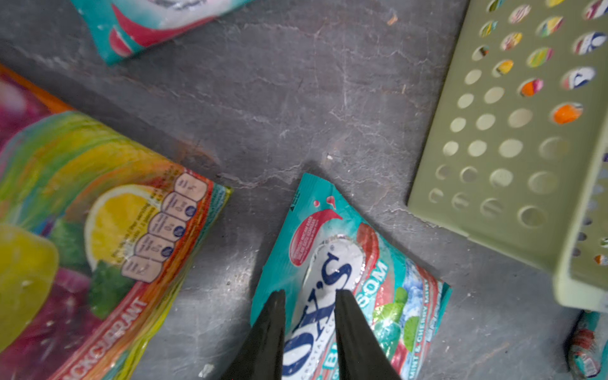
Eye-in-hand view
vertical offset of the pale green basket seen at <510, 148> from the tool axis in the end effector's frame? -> Move the gripper 5.5 cm up.
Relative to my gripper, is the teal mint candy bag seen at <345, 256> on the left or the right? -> Right, as far as I can tell.
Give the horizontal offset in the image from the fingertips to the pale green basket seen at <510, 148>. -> Something like 10.1 cm right.
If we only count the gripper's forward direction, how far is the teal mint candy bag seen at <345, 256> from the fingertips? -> Close to 2.2 cm.
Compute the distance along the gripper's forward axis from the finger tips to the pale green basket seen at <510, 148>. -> The pale green basket seen at <510, 148>: 3.9 cm.
